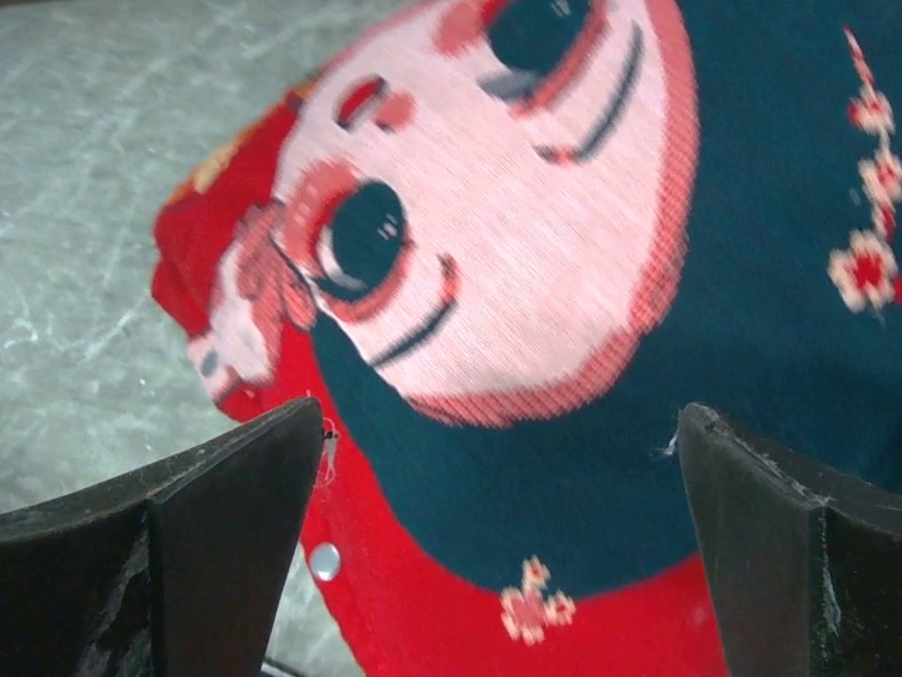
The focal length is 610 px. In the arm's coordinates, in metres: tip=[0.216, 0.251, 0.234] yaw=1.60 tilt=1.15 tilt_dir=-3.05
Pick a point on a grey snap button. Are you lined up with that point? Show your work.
Grey snap button: pixel (324, 557)
Where the gripper would land if it went straight down: (532, 436)
Offset right in the picture ≈ -0.096 m
Offset up in the picture ≈ -0.042 m
Picture right, in the arm's axes = (cos(yaw), sin(yaw)) = (cos(1.60), sin(1.60)) = (-0.029, 1.000)
Picture up, in the arm's axes = (-sin(yaw), cos(yaw)) = (-1.000, -0.029)
Move = offset right × picture right + offset up × picture up = -0.096 × (-0.029, 1.000) + (-0.042) × (-1.000, -0.029) = (0.045, -0.095) m
Target = tip + move = (0.216, 0.251) + (0.045, -0.095) = (0.261, 0.156) m
Length of the move = √(0.045² + (-0.095)²) = 0.105 m
Lined up (within 0.02 m)? 0.105 ≥ 0.02, so no
